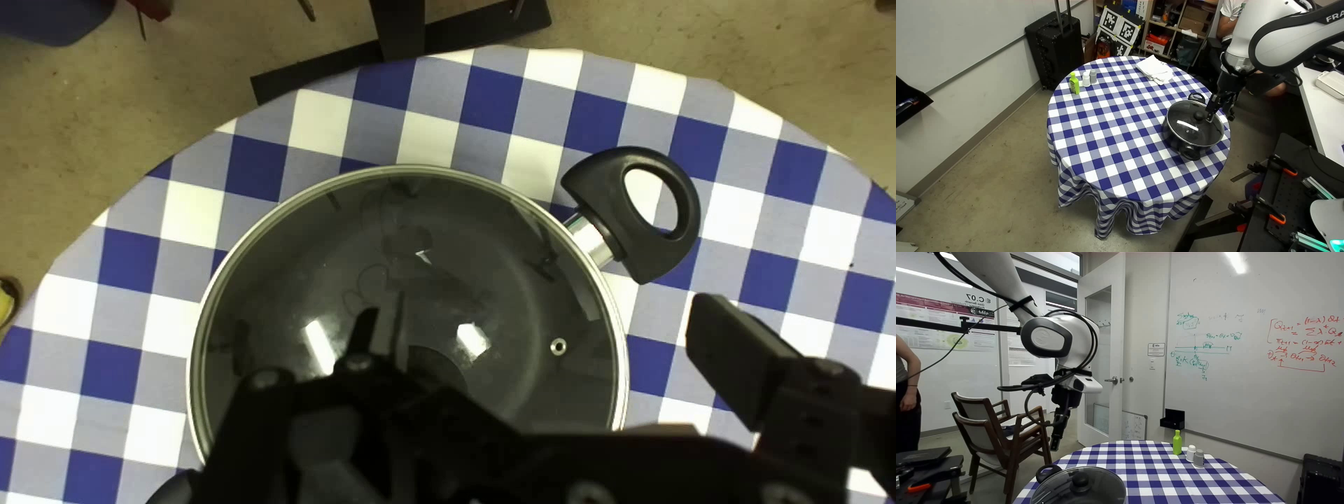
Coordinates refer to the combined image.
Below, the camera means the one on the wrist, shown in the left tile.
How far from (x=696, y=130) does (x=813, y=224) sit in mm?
121

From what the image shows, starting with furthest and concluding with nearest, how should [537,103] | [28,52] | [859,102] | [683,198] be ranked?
1. [859,102]
2. [28,52]
3. [537,103]
4. [683,198]

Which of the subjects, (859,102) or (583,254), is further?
(859,102)

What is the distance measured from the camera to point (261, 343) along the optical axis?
0.36 m

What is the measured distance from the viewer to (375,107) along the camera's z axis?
380 millimetres

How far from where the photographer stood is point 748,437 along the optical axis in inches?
16.27

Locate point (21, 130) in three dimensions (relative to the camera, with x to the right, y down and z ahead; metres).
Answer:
(-0.899, -0.258, 1.084)

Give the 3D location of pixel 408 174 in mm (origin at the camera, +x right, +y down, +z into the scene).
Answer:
(-22, -43, 284)

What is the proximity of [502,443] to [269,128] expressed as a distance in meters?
0.35

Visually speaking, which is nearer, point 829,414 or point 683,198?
point 829,414

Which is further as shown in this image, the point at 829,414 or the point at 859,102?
the point at 859,102

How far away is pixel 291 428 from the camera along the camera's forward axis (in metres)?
0.10

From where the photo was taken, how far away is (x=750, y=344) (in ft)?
0.42

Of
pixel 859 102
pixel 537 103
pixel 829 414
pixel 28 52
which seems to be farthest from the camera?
pixel 859 102

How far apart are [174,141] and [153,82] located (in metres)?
0.13

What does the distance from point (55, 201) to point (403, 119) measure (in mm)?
1084

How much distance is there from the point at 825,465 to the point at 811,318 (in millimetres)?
399

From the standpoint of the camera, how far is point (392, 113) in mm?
380

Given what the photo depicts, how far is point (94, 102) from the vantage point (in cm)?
108.3

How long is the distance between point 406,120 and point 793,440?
0.33 m

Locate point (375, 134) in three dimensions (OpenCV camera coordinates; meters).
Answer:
(-0.054, -0.088, 0.381)

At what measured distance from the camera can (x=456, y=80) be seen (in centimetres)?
38.0

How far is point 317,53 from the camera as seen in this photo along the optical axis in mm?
1089
